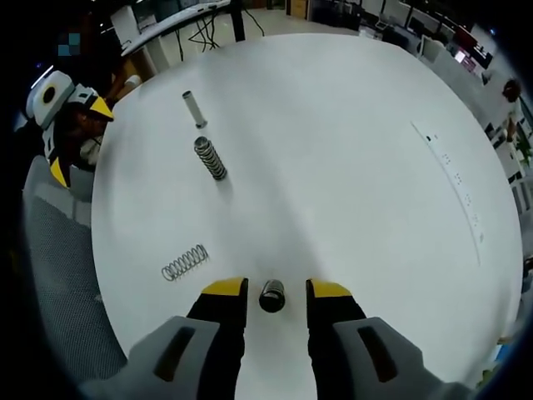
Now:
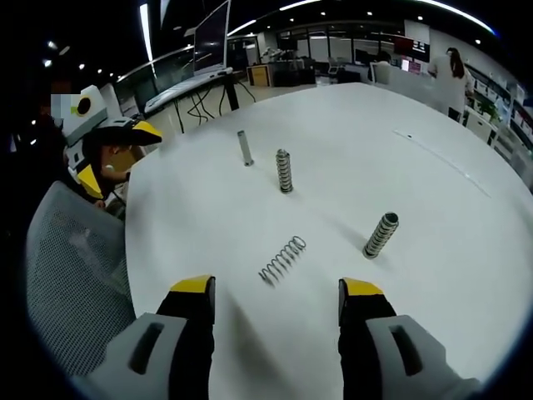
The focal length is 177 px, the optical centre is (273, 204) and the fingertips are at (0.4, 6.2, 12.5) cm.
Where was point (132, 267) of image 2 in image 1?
[95, 226]
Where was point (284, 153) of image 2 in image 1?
[205, 142]
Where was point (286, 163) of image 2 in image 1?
[209, 152]
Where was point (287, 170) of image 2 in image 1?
[214, 158]
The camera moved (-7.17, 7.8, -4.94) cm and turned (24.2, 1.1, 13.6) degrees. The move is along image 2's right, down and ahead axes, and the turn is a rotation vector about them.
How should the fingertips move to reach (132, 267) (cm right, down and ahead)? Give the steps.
Match in image 1: (95, 226)
Lens distortion: too large to triangulate
Depth by eye ≈ 17.2 cm
Right of the camera ≈ -19.4 cm
Down from the camera ≈ 8.6 cm
From the fingertips = (right, down, depth) - fingertips = (-19.4, 8.6, 17.2) - (0.4, 6.2, 12.5) = (-19.8, 2.4, 4.7) cm
Would the fingertips close on that exact spot? no
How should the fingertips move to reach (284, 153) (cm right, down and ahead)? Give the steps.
Match in image 1: (205, 142)
Lens distortion: small
With the camera's turn undone = (205, 142) rotated by (-24.2, -1.1, -13.6) degrees = (200, 236)
Shift in x = 200 - 284 = -84 px
Pixels from centre = 200 - 273 = -73 px
Depth = (focal length * move right - pixels from centre * move ahead) / shift = (177 * (-7.17) - (-73) * (-4.94)) / (-84) = (-1269.09 - 360.62) / (-84) = -1629.71 / (-84) = 19.4 cm
Right of the camera = (x - centre x) * depth / focal length = (284 - 273) * 19.4 / 177 = 1.2 cm
Down from the camera = (y - centre y) * depth / focal length = (153 - 204) * 19.4 / 177 = -5.6 cm
From the fingertips = (right, down, depth) - fingertips = (1.2, -5.6, 19.4) - (0.4, 6.2, 12.5) = (0.8, -11.8, 6.9) cm
Would the fingertips close on that exact spot? no
